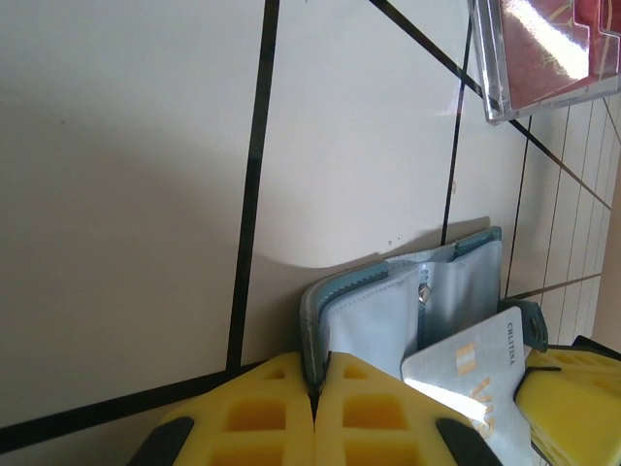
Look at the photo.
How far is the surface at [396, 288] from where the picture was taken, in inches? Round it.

5

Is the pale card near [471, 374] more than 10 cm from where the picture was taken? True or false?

True

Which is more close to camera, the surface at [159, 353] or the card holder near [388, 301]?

surface at [159, 353]

